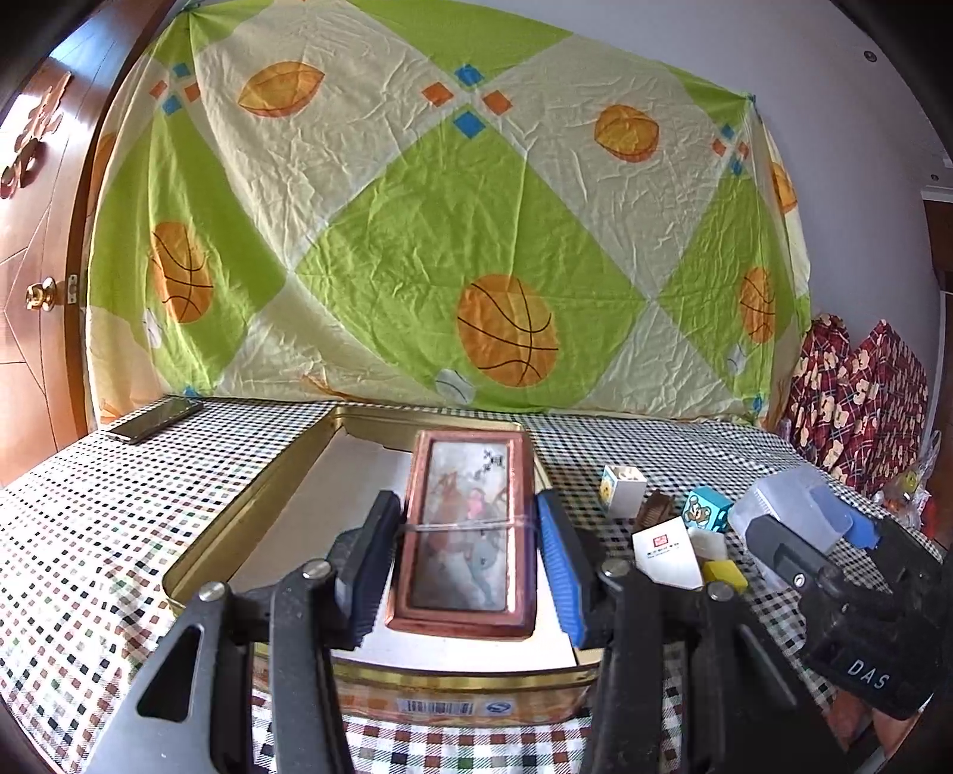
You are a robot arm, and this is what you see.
[request] Counting sideways only, which of the small white cube at (x=623, y=484) or the phone sits farther from the left side of the frame?
(A) the phone
(B) the small white cube
[reply] B
[request] If a wiper moved rightward across the whole photo, which would it pass later, the small white cube at (x=623, y=484) or the phone?
(A) the phone
(B) the small white cube
[reply] B
